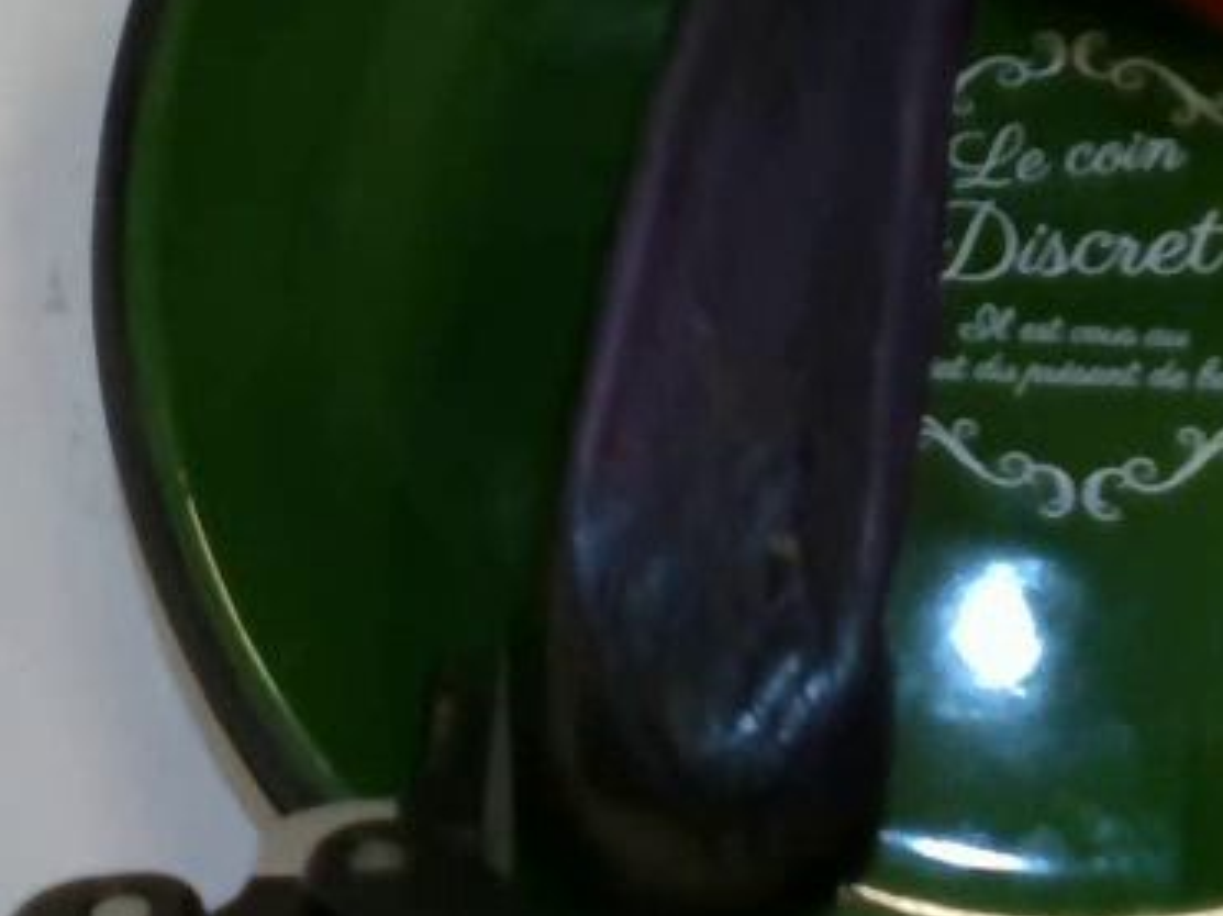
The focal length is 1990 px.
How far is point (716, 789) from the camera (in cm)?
20.4
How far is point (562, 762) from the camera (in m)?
0.21
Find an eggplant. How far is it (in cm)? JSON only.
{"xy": [789, 321], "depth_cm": 21.3}
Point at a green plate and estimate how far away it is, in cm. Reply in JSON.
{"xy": [377, 222], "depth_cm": 25.2}
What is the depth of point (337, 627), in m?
0.22
